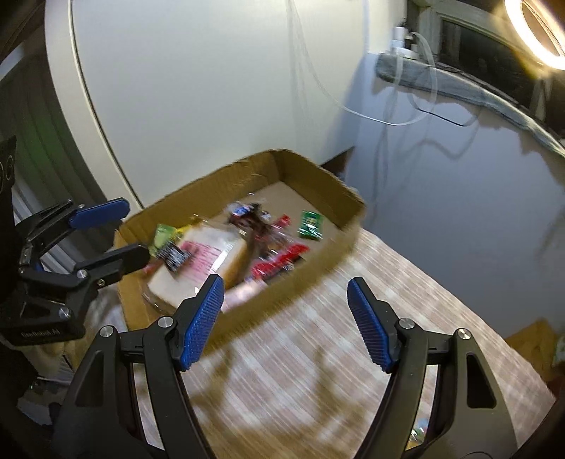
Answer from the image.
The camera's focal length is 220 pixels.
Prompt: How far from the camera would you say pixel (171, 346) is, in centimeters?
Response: about 6.2 cm

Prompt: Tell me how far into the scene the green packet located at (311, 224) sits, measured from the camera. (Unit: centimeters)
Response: about 26.6 cm

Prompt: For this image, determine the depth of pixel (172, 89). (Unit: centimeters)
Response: about 23.5 cm

